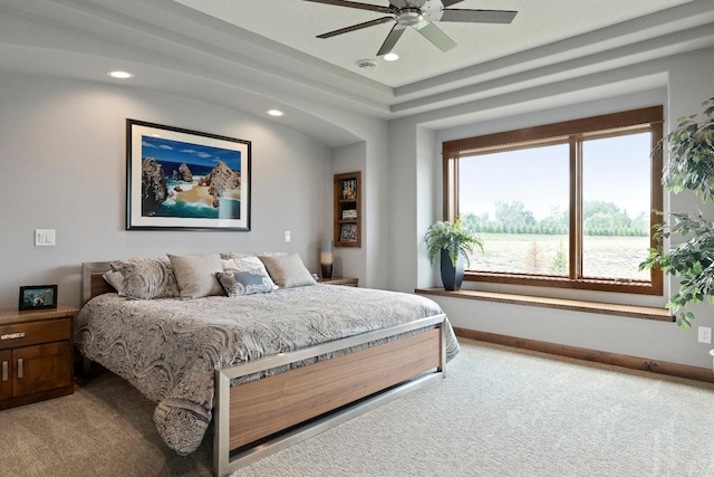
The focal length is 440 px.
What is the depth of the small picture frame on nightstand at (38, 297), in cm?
326.2
